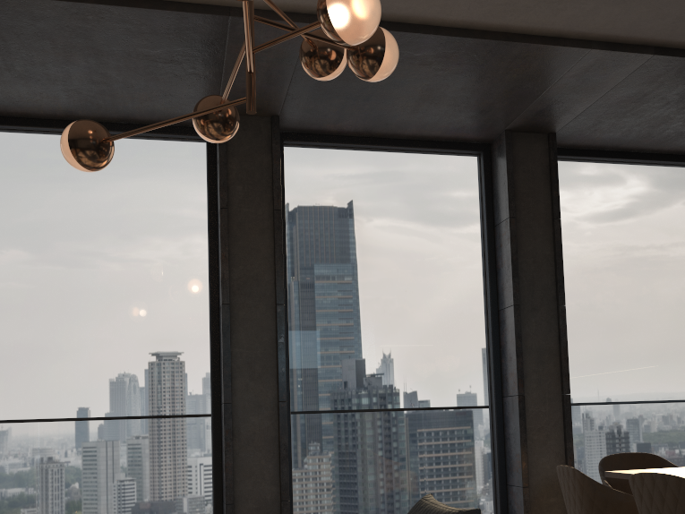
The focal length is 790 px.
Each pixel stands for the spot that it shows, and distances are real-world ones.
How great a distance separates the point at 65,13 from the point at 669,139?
160 inches

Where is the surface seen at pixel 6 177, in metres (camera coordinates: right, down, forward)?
(-2.05, -0.47, 5.04)

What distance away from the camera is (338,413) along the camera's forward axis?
16.8ft

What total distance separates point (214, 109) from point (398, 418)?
303 centimetres

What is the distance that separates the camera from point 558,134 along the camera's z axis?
560 cm

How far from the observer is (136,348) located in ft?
16.3

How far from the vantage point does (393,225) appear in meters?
5.49

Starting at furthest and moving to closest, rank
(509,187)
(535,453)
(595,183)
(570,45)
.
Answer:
(595,183) → (509,187) → (535,453) → (570,45)

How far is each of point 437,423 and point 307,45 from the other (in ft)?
9.63

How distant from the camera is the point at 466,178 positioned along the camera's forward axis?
5.68 metres

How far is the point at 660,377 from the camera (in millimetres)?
5666

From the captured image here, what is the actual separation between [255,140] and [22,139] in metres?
1.43

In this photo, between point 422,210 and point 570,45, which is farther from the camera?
point 422,210

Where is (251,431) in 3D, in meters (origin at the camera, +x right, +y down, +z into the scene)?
(-0.56, 1.05, 4.73)

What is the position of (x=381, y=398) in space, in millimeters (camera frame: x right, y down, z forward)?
(262, 939, 5215)

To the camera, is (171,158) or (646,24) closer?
(646,24)

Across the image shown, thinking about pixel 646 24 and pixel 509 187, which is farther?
pixel 509 187

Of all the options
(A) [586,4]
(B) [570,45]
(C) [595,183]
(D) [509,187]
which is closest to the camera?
(A) [586,4]

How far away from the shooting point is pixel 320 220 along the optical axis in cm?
539

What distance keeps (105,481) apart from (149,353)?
828 mm

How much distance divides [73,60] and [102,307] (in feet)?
4.80

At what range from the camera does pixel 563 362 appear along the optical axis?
521 cm

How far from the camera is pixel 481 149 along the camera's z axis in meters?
5.70
